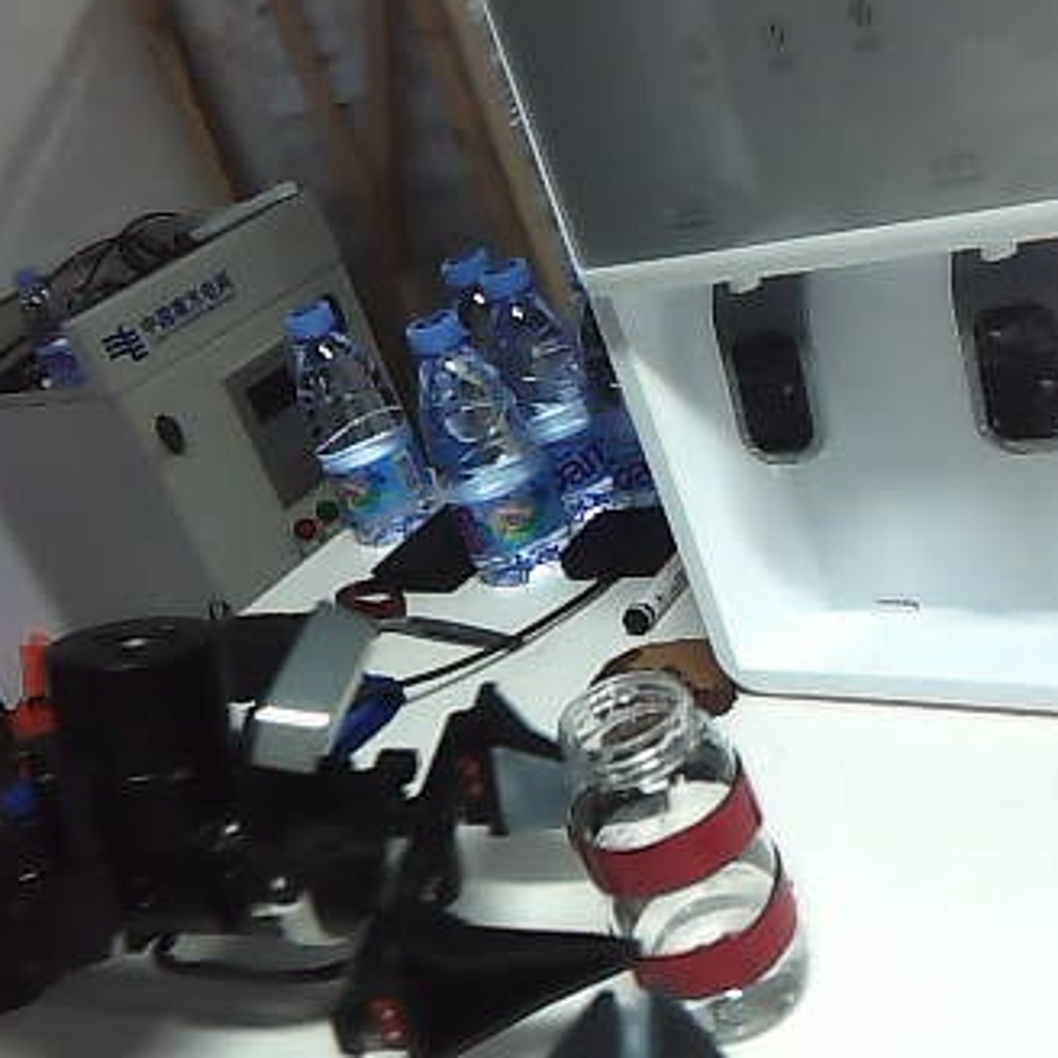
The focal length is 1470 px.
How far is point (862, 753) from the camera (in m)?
0.63
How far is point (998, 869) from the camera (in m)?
0.54
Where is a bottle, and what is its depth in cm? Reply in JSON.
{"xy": [498, 482], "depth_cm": 86.4}
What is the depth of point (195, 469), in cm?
210.7
